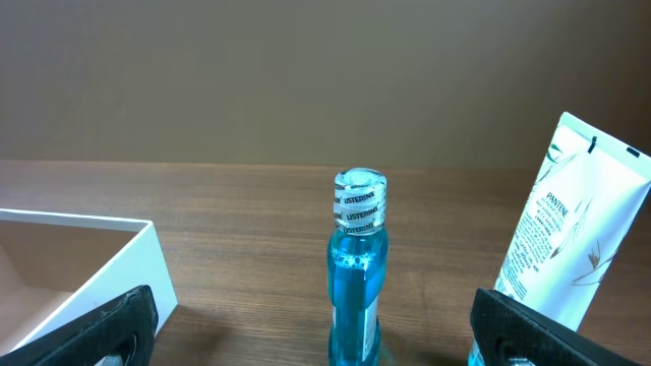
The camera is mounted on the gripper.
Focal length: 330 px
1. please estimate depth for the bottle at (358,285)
about 19.4 centimeters
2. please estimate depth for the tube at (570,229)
about 16.0 centimeters
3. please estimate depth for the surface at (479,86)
about 53.2 centimeters
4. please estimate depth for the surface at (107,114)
about 62.3 centimeters
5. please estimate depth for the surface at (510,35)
about 49.3 centimeters
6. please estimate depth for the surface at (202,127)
about 61.5 centimeters
